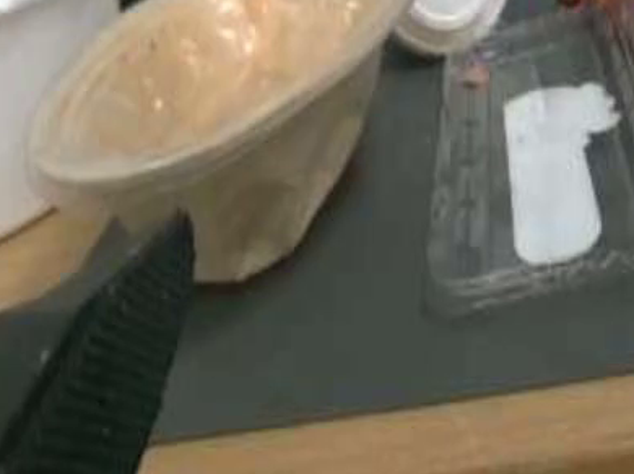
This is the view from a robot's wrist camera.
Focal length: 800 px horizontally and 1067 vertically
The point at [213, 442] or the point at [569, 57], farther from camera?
Of the point at [213, 442] and the point at [569, 57], the one farther from the camera is the point at [569, 57].
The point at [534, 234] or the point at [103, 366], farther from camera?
Of the point at [534, 234] and the point at [103, 366], the one farther from the camera is the point at [534, 234].
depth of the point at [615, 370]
Relative to the camera, the point at [615, 370] sits at a depth of 24.7 cm.
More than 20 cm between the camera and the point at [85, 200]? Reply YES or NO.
YES
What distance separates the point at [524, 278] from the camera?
The distance from the camera to the point at [524, 278] is 27.6 cm.
